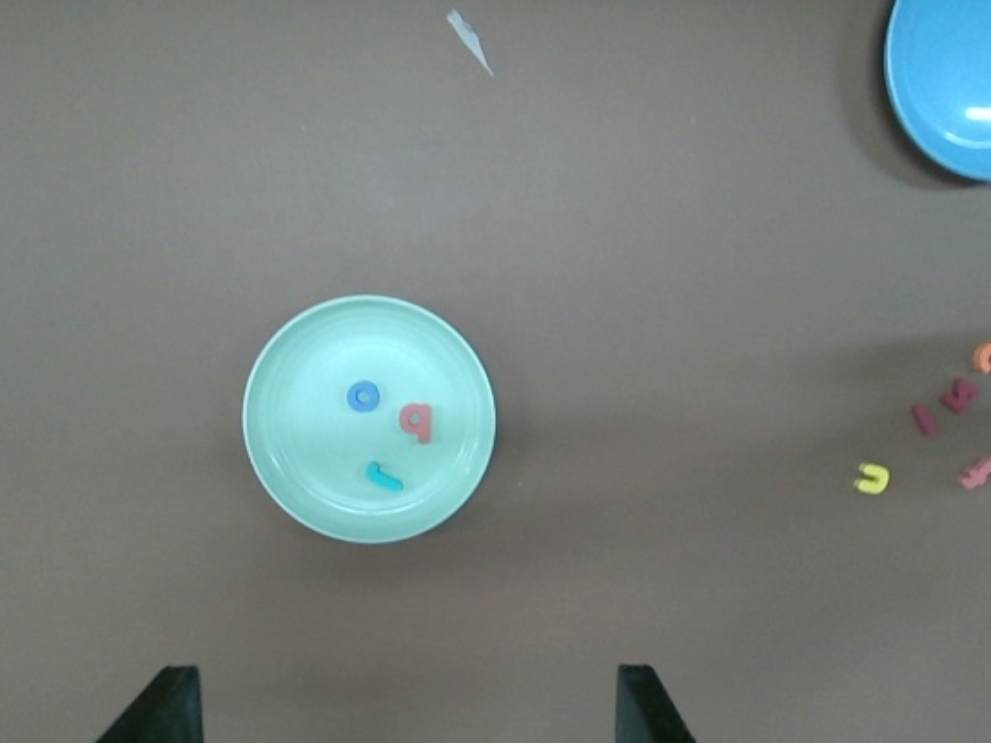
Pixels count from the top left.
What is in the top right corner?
Part of a shiny blue dish
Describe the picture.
Seen from above, a brown surface holds a round plate with three small colorful letters on it, more small letters at the right, part of a blue dish in the top right corner, a pale scrap near the top, and two dark gripper fingers at the bottom edge.
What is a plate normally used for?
It is normally used for serving or holding food.
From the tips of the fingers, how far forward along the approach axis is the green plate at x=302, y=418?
Approximately 404 mm
